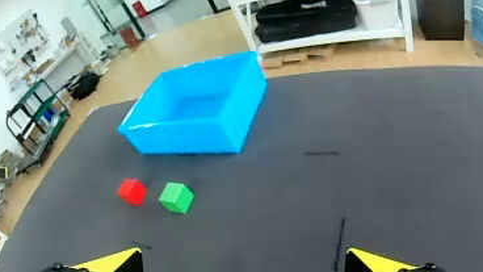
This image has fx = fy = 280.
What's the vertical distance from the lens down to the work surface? 10.5 inches
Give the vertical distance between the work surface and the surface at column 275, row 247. 0.0 inches
